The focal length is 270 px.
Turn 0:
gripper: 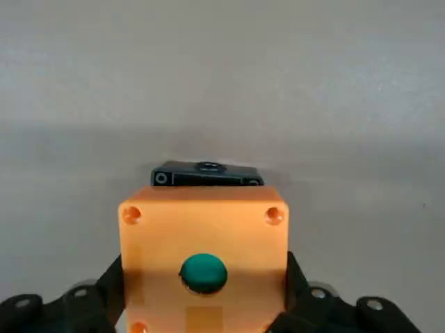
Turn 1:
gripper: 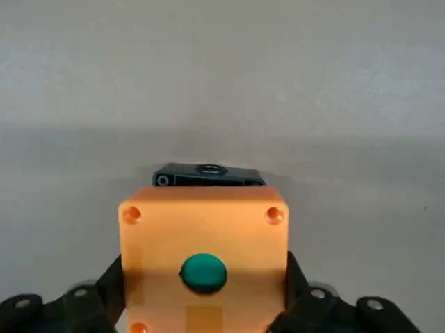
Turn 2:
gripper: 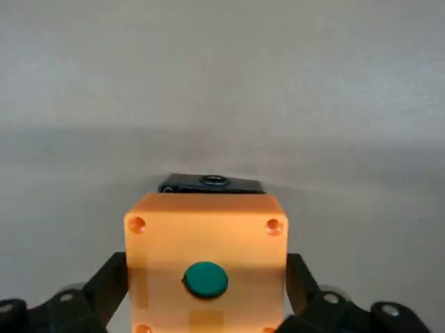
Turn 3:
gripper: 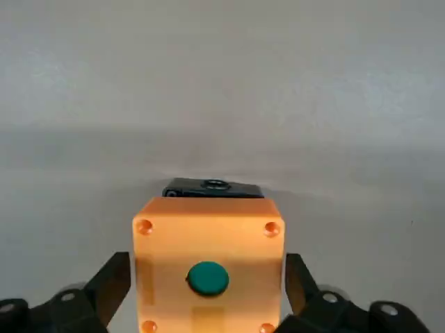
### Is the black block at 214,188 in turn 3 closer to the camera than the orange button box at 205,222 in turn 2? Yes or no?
No.

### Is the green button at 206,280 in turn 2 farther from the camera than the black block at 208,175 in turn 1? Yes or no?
No.

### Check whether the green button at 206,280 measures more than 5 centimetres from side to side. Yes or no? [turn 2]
No.

